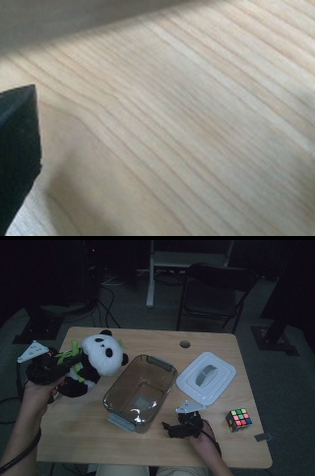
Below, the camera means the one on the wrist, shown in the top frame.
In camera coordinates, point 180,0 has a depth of 136 millimetres.
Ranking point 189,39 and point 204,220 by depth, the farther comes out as point 189,39.
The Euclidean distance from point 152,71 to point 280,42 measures 46 millimetres.
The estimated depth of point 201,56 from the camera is 126 millimetres.
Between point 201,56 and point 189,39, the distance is 8 millimetres.
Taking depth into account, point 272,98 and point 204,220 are 44 millimetres apart.
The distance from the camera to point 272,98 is 119 millimetres.
